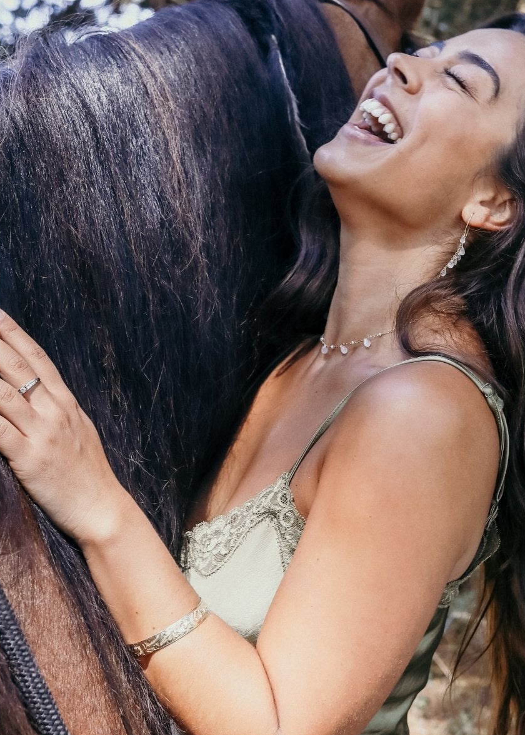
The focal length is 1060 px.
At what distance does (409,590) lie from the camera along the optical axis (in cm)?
104

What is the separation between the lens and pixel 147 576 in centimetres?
94

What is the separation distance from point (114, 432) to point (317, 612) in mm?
268

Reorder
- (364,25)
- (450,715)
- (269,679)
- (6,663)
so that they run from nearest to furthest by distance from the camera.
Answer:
1. (6,663)
2. (269,679)
3. (364,25)
4. (450,715)

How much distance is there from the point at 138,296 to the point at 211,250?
14cm

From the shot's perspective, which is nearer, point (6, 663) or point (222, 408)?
point (6, 663)

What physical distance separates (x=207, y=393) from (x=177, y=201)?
0.22 metres

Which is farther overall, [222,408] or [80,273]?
[222,408]

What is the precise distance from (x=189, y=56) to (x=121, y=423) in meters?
0.43

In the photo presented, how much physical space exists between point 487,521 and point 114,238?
1.72 feet

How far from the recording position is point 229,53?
49.8 inches

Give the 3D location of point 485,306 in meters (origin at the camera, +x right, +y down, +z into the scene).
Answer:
(0.27, -0.07, 1.29)

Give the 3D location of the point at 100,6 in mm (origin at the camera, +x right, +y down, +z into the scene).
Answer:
(-464, -1034, 3135)

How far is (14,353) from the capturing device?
939 mm

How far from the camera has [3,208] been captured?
100 cm

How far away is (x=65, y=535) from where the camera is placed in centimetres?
94

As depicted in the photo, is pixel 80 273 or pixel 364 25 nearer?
pixel 80 273

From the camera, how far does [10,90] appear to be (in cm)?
105

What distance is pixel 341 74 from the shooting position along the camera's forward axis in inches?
56.5

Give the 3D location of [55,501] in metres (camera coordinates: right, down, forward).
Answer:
(-0.18, 0.12, 0.92)

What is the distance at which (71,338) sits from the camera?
3.39 feet

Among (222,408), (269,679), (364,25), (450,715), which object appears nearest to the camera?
(269,679)

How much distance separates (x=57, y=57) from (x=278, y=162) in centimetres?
33
